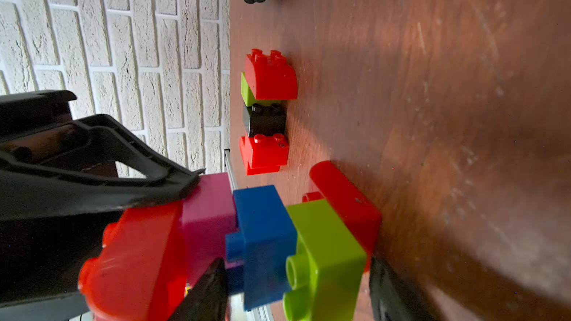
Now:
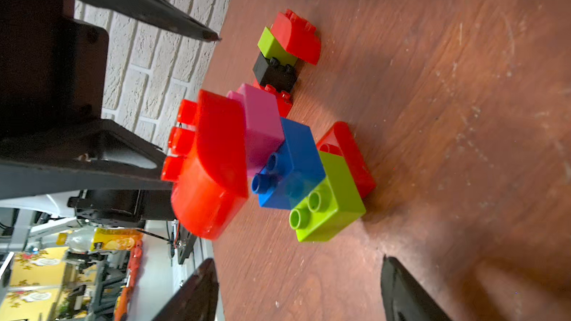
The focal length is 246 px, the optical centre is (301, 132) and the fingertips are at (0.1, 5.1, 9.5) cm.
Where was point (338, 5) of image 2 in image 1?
[299, 26]
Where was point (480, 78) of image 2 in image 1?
[461, 101]
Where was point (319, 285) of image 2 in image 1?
out of view
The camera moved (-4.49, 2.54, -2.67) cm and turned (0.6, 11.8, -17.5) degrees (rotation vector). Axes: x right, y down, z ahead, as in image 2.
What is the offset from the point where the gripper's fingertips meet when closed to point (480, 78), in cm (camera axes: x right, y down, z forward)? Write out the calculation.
Match in image 1: (461, 101)
Lens distortion: small
With the camera's turn undone = (461, 101) rotated by (-0.6, -11.8, 17.5) degrees = (398, 144)
Parallax in x = 398 - 480 = -82 px
Pixels from centre = 398 - 301 = 97 px
Depth = (focal length · move right - pixels from centre · move ahead) / parallax = (246 · (-4.49) - 97 · (-2.67)) / (-82) = (-1104.54 - (-258.99)) / (-82) = -845.55 / (-82) = 10.3 cm
Right of the camera ≈ 7.6 cm
Down from the camera ≈ -2.1 cm
From the fingertips = (right, down, depth) - fingertips = (7.6, -2.1, 10.3) - (0.1, 5.1, 9.5) = (7.5, -7.2, 0.8) cm
Between the fingers? no
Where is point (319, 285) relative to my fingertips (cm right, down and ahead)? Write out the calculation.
Match in image 1: out of view, so can't triangulate
Depth ≈ 15.2 cm
Right of the camera ≈ 1.1 cm
Down from the camera ≈ 8.8 cm
From the fingertips = (right, down, depth) - fingertips = (1.1, 8.8, 15.2) - (0.1, 5.1, 9.5) = (1.0, 3.7, 5.7) cm
Between the fingers? no
